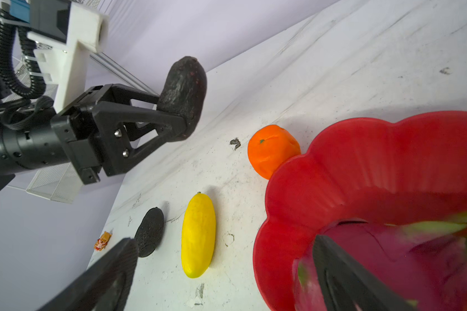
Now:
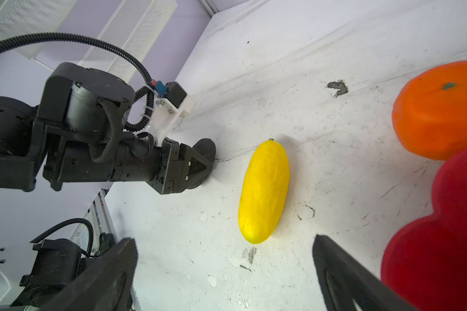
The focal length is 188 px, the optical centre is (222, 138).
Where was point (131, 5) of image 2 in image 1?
hidden
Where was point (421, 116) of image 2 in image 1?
[254, 159]
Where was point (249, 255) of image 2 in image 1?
[200, 292]
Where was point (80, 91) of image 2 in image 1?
moved
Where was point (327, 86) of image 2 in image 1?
[229, 143]
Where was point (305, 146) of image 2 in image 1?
[223, 189]
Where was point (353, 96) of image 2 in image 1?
[243, 147]
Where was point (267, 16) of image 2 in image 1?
hidden
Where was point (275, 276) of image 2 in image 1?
[218, 299]
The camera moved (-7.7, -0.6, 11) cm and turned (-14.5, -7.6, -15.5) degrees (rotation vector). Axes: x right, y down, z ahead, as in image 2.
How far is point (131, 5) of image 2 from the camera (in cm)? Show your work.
In image 1: hidden, so can't triangulate
Depth by eye ≈ 53.7 cm
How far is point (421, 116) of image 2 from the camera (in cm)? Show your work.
In image 1: (254, 159)
Lens distortion: small
Without the rotation = (254, 159) rotated by (14.5, 7.6, 15.5) degrees = (280, 123)
Disparity in x = 280 - 421 = -141 px
Pixels from centre = 280 - 222 = 58 px
Depth = (focal length * move right - pixels from centre * move ahead) / disparity = (188 * (-7.7) - 58 * 11) / (-141) = (-1447.6 - 638) / (-141) = -2085.6 / (-141) = 14.8 cm
